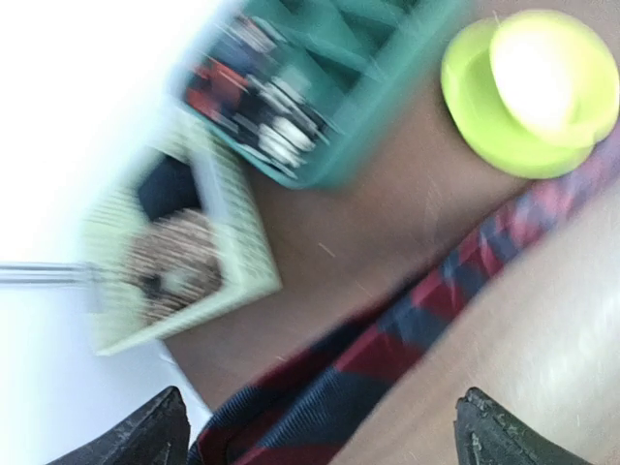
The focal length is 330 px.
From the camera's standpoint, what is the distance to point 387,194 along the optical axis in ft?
1.023

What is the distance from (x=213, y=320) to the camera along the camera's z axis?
0.394 metres

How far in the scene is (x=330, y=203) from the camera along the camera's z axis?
0.338 m

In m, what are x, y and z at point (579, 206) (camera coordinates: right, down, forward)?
(0.238, -0.032, 0.230)

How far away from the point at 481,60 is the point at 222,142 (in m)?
0.293

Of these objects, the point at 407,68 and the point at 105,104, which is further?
the point at 105,104

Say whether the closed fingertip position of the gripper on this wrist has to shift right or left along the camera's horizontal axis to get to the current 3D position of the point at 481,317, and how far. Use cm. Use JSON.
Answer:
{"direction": "right", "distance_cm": 14.6}

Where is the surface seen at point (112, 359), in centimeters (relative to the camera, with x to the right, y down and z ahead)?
(-30.7, 17.6, 39.9)

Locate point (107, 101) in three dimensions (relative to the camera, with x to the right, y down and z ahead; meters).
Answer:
(-0.277, -0.184, 0.338)

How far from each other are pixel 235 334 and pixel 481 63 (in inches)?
16.09

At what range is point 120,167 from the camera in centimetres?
42.1

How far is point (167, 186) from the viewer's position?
1.145 feet

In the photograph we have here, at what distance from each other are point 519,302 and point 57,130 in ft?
1.815

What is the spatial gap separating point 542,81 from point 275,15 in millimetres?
324

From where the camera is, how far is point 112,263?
0.445 metres

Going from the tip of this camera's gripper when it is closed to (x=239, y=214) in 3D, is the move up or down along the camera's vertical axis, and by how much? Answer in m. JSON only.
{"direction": "up", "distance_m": 0.080}

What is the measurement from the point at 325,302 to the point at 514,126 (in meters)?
0.258

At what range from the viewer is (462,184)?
281mm

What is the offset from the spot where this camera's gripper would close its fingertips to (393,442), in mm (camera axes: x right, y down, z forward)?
(76, 152, 192)

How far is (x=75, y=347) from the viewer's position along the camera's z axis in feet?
1.194

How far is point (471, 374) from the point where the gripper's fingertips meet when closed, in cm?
23.0

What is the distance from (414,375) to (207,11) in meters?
0.504

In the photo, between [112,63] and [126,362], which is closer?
[112,63]

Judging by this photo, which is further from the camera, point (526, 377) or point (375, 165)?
point (375, 165)

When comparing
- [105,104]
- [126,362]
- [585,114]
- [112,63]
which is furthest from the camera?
[126,362]

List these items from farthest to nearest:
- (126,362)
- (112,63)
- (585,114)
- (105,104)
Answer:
(126,362) → (105,104) → (112,63) → (585,114)

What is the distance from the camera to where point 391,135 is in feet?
1.030
